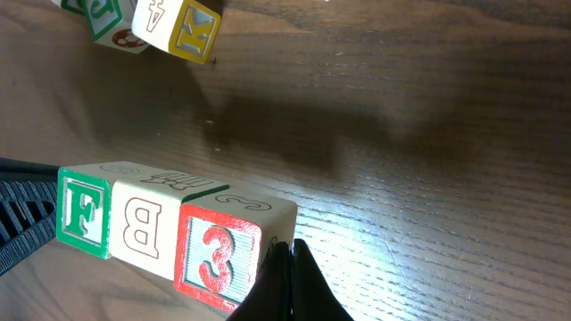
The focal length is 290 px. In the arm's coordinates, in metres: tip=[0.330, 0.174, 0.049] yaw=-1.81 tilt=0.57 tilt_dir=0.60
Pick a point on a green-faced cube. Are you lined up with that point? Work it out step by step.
Green-faced cube: at (86, 181)
Spot straight below the gripper: (333, 221)
Gap right in the image ≈ -0.075 m
Gap up in the image ≈ 0.025 m
Image right, in the arm's axes = (cos(yaw), sin(yaw)) = (cos(-1.81), sin(-1.81)) = (-0.237, -0.972)
Image up, in the arm's axes = (-sin(yaw), cos(yaw)) = (0.972, -0.237)
Move = gap right × image right + gap up × image up = -0.075 × (-0.237, -0.972) + 0.025 × (0.972, -0.237) = (0.042, 0.067) m
New position = tip + move = (0.330, 0.174) + (0.042, 0.067) = (0.372, 0.241) m
Distance to move = √(0.042² + 0.067²) = 0.079 m
Lined up (within 0.02 m)? 0.079 ≥ 0.02, so no
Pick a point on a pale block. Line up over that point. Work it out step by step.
Pale block: at (149, 196)
Spot straight below the gripper: (333, 221)
Gap right in the image ≈ -0.042 m
Gap up in the image ≈ 0.022 m
Image right, in the arm's axes = (cos(yaw), sin(yaw)) = (cos(-1.81), sin(-1.81)) = (-0.237, -0.972)
Image up, in the arm's axes = (-sin(yaw), cos(yaw)) = (0.972, -0.237)
Move = gap right × image right + gap up × image up = -0.042 × (-0.237, -0.972) + 0.022 × (0.972, -0.237) = (0.031, 0.036) m
New position = tip + move = (0.330, 0.174) + (0.031, 0.036) = (0.361, 0.210) m
Distance to move = √(0.031² + 0.036²) = 0.048 m
Lined up already (within 0.02 m)? 0.048 ≥ 0.02, so no
